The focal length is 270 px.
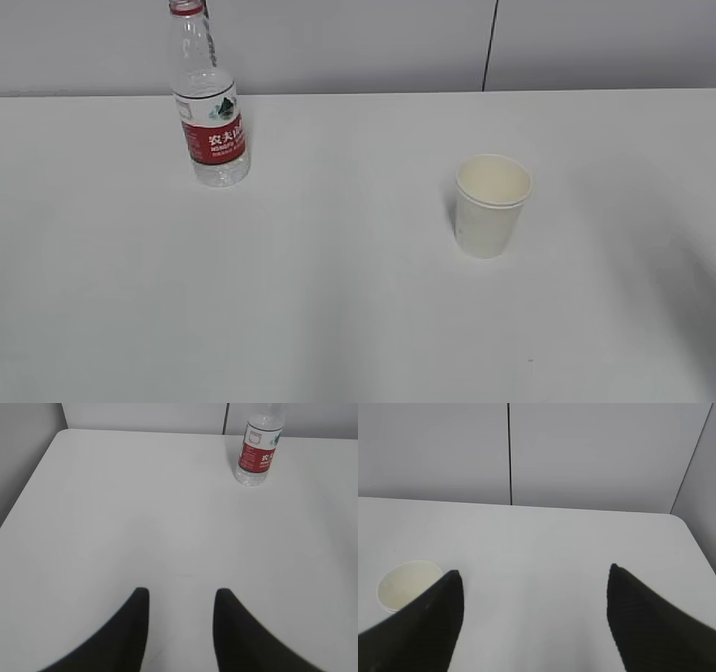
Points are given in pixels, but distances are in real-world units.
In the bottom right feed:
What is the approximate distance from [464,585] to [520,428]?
1.044ft

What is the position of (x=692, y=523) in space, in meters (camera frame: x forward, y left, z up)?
(0.597, -0.332, 0.008)

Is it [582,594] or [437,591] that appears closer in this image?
[437,591]

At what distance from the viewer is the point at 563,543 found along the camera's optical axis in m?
0.51

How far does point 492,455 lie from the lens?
56.8 cm

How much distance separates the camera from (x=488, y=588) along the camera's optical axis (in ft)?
1.41

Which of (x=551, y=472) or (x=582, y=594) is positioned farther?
(x=551, y=472)

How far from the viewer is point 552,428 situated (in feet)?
1.79

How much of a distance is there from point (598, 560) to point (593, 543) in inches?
1.66

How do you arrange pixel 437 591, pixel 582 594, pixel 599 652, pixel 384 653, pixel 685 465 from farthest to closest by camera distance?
pixel 685 465
pixel 582 594
pixel 599 652
pixel 437 591
pixel 384 653

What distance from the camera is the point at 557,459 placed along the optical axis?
0.59m

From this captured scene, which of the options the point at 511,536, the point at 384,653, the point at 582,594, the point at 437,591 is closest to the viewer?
the point at 384,653

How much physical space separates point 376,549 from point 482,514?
0.20m

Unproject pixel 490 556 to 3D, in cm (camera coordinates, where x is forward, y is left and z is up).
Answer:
(48.3, 8.4, -5.1)

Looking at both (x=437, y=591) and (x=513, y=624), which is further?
(x=513, y=624)

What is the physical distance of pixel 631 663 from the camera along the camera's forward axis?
0.315 ft

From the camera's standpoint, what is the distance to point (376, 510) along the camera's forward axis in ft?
1.88

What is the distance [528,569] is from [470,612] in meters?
0.11

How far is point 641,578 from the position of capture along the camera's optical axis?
45.0cm

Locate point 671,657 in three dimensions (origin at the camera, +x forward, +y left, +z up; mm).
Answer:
(74, -35, -35)

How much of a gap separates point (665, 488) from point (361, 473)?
672 millimetres

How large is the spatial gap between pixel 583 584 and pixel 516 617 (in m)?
0.12

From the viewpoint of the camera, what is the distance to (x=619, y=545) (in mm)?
511
